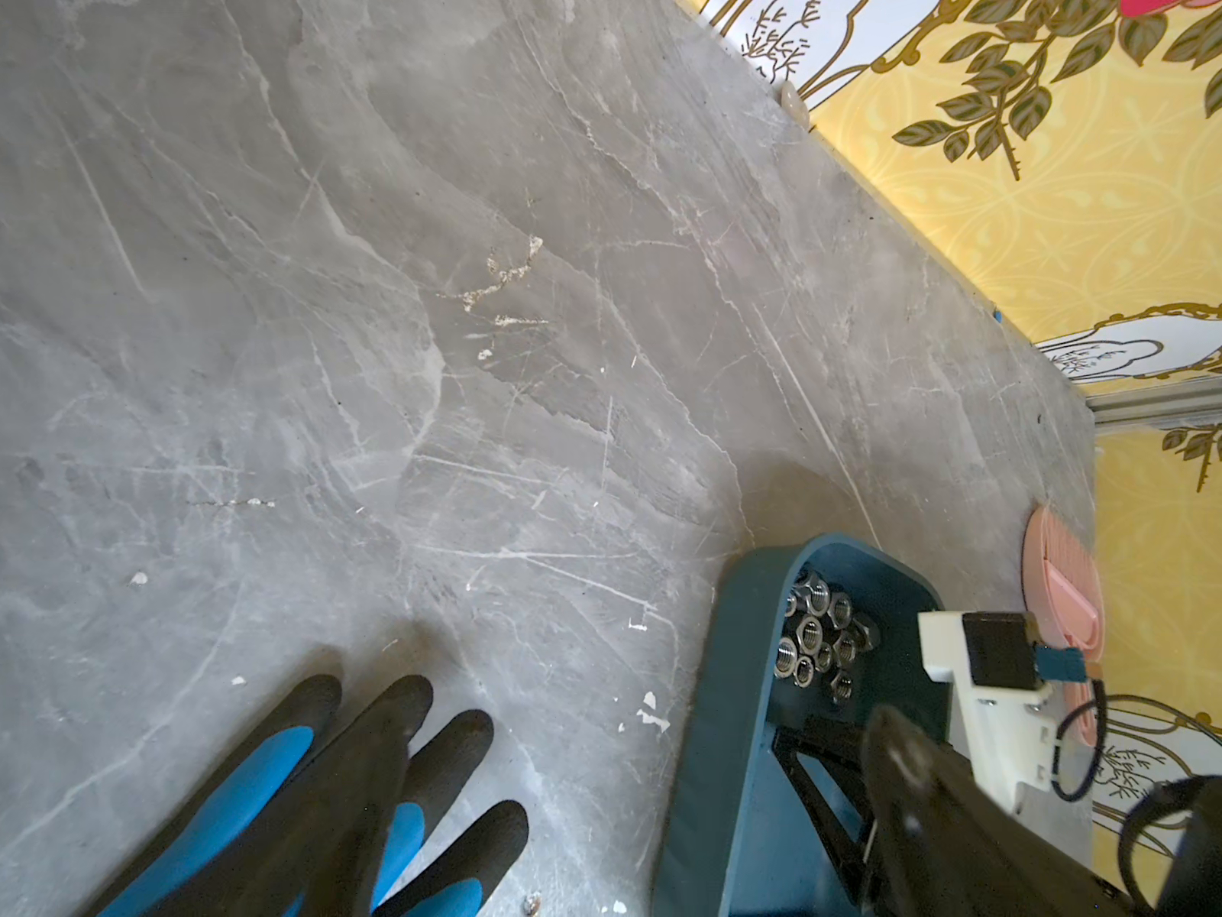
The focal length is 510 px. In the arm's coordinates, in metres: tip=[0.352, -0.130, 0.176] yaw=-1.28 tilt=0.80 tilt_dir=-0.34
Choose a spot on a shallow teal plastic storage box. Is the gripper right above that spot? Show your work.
Shallow teal plastic storage box: at (712, 867)
Going straight down, the gripper lands at: (440, 610)
Error right in the picture ~ 0.116 m
Error up in the picture ~ -0.112 m
Picture right, in the arm's axes = (cos(yaw), sin(yaw)) = (cos(-1.28), sin(-1.28)) = (0.287, -0.958)
Picture up, in the arm's axes = (-sin(yaw), cos(yaw)) = (0.958, 0.287)
Move = error right * picture right + error up * picture up = 0.116 * (0.287, -0.958) + (-0.112) * (0.958, 0.287) = (-0.074, -0.143) m
Target = tip + move = (0.352, -0.130) + (-0.074, -0.143) = (0.278, -0.273) m
Distance to move = sqrt((-0.074)**2 + (-0.143)**2) = 0.161 m
Lined up (within 0.02 m)? 0.161 >= 0.02, so no
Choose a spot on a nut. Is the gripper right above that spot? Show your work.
Nut: at (809, 632)
Going straight down, the gripper lands at: (440, 610)
Error right in the picture ~ 0.241 m
Error up in the picture ~ -0.032 m
Picture right, in the arm's axes = (cos(yaw), sin(yaw)) = (cos(-1.28), sin(-1.28)) = (0.287, -0.958)
Picture up, in the arm's axes = (-sin(yaw), cos(yaw)) = (0.958, 0.287)
Move = error right * picture right + error up * picture up = 0.241 * (0.287, -0.958) + (-0.032) * (0.958, 0.287) = (0.039, -0.240) m
Target = tip + move = (0.352, -0.130) + (0.039, -0.240) = (0.391, -0.370) m
Distance to move = sqrt(0.039**2 + (-0.240)**2) = 0.243 m
Lined up (within 0.02 m)? 0.243 >= 0.02, so no
